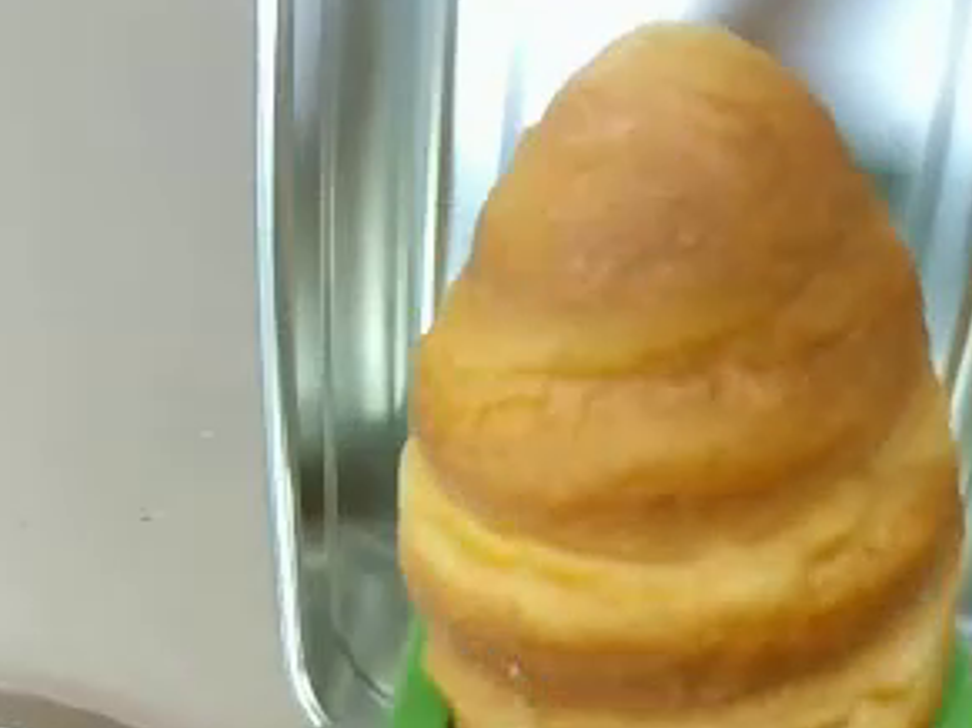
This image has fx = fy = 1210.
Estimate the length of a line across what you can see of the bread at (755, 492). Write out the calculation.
Actual size ≈ 5.3 cm
Endpoints: (399, 492), (960, 492)
Size in pixels = 960 - 399 = 561 px
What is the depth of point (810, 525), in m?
0.10
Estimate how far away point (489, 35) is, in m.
0.20
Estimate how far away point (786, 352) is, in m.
0.09
